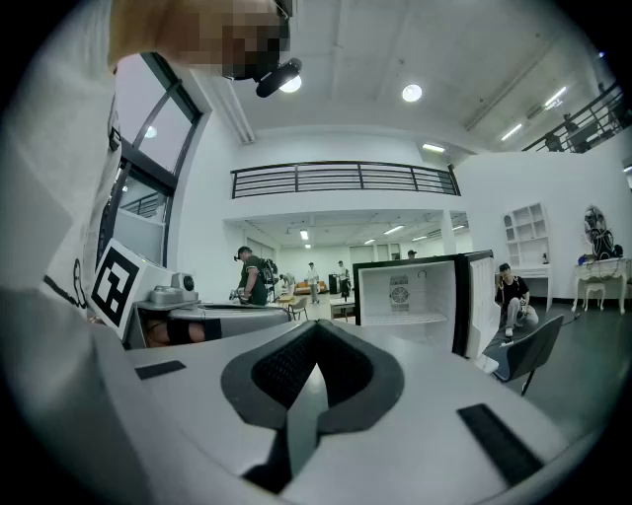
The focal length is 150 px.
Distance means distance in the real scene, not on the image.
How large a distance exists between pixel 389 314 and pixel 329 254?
4600 mm

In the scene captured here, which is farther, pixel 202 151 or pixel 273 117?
pixel 273 117

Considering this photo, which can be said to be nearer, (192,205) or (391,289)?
(391,289)

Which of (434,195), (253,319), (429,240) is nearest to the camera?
(253,319)

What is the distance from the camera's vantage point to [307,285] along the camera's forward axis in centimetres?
516.2

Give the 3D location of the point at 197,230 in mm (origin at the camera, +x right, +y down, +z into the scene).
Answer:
(-2114, -326, 2219)

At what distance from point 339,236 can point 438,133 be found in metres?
4.49

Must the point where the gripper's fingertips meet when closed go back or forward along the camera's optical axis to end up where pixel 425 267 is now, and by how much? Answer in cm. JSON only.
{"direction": "forward", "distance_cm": 54.9}

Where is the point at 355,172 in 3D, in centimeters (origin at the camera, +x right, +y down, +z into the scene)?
(86.6, -180.3, 324.4)

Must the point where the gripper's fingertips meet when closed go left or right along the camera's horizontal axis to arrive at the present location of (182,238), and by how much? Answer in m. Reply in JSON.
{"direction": "left", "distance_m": 2.101}

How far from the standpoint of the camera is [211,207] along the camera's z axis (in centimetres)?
257.2

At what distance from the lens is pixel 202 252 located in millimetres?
2355

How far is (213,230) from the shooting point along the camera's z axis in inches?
105.68

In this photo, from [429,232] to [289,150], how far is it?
4.91 meters

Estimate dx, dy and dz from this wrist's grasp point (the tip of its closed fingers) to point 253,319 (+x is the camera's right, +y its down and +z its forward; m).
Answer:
(-0.047, 0.006, 0.006)

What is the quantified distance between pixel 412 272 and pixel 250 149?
442.1 cm

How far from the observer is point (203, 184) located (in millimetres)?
2259

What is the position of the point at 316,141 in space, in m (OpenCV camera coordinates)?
(-0.040, -2.709, 3.309)

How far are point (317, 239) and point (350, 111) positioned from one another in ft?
12.55

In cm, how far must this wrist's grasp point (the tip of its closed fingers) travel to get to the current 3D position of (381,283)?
71.7

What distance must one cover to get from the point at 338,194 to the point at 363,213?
29.76 inches

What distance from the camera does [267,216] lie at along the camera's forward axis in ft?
10.36

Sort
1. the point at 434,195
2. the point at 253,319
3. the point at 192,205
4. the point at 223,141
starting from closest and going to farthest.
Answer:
the point at 253,319
the point at 192,205
the point at 223,141
the point at 434,195

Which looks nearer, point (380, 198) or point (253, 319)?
point (253, 319)

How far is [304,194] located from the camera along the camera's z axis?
3.07 m

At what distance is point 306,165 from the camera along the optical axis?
323.5cm

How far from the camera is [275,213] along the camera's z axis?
3044mm
